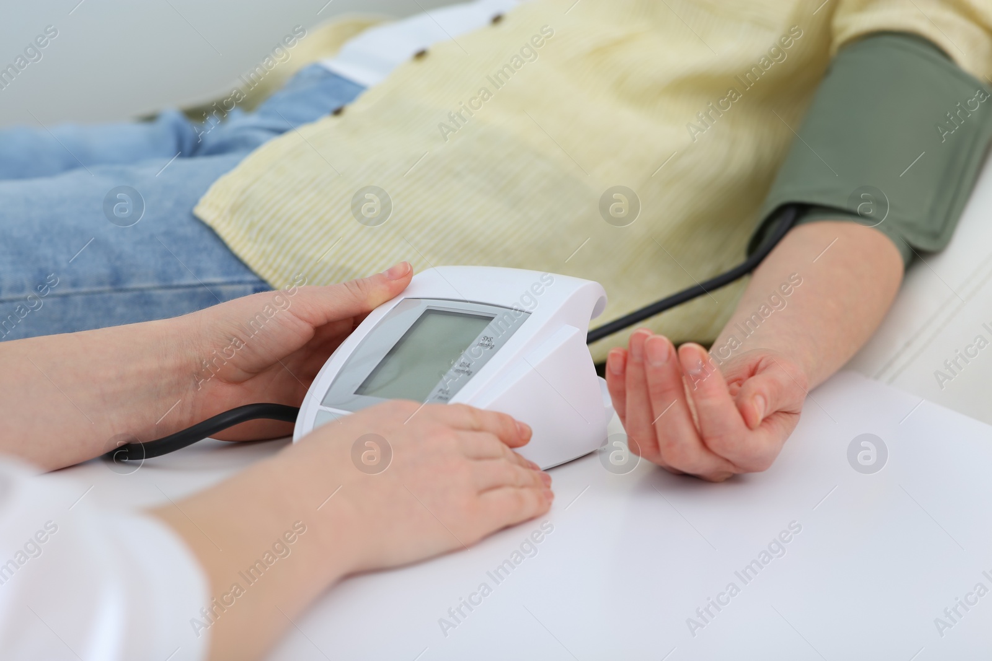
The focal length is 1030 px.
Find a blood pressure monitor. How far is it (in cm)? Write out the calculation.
Pixel: (477, 356)
Endpoints: (332, 356), (590, 358)
Size in pixels = √((590 - 332)² + (358 - 356)²) = 258 px
Physical size ≈ 11.8 cm
Distance from the camera = focal length · physical size / size in pixels = 1030 · 11.8 / 258 = 47.1 cm
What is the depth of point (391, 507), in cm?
39.1
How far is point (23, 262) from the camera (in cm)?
54.0
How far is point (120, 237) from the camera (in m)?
0.56
